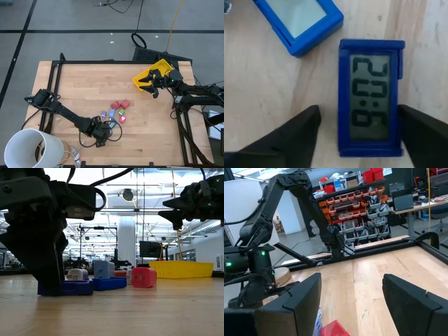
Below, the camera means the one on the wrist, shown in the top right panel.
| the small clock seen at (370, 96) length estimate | 56 mm |
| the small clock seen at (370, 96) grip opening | 28 mm |
